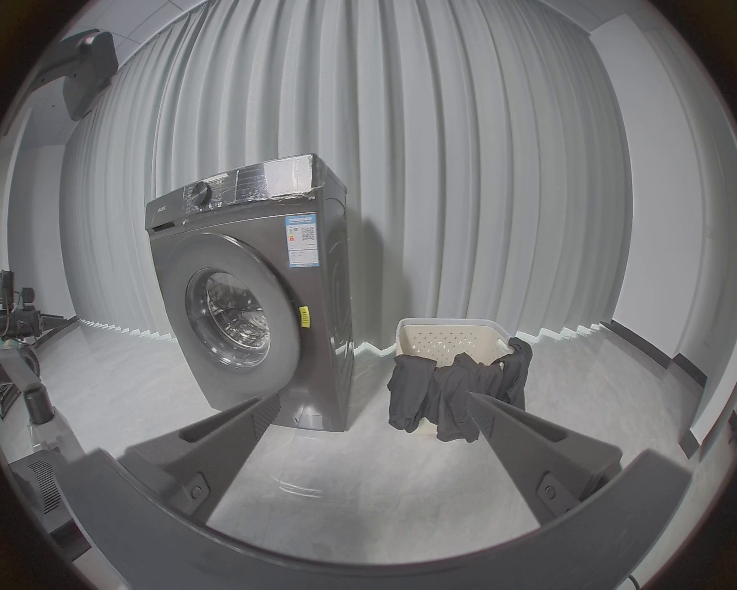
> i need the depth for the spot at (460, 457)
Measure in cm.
51.6cm
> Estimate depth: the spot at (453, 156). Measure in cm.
81.7cm
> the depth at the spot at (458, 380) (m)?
0.482m
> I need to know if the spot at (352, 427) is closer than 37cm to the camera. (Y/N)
N
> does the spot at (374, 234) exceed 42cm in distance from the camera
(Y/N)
Y
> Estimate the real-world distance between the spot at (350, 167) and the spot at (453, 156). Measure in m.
0.509m
